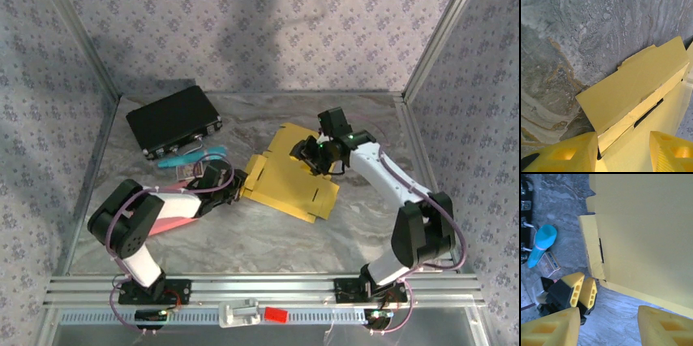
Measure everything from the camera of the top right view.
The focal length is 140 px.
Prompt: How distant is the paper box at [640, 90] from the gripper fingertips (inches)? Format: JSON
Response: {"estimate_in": 1.6}

